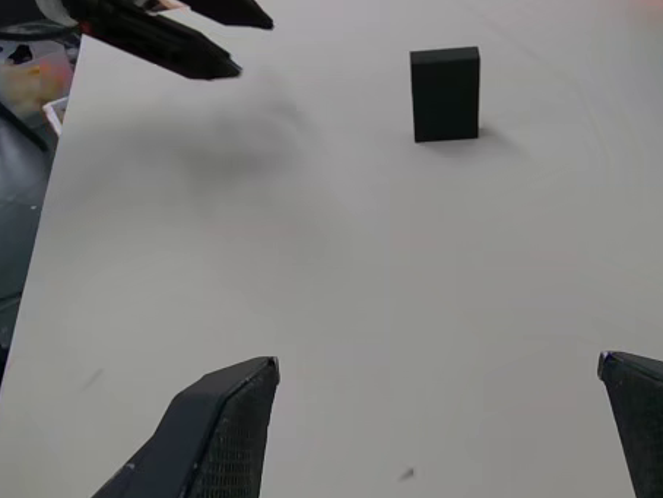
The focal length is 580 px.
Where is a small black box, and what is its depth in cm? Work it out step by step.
Position in the image: (446, 73)
Edges: (444, 49), (448, 138)
Apparent span = √((448 - 444)² + (138 - 49)²) = 89 px
Real span ≈ 5.5 cm
Distance from the camera = focal length × real span / apparent span = 580 × 5.5 / 89 = 35.8 cm
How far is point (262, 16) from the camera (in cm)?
38.0
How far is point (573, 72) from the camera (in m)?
0.44
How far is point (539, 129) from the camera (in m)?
0.39
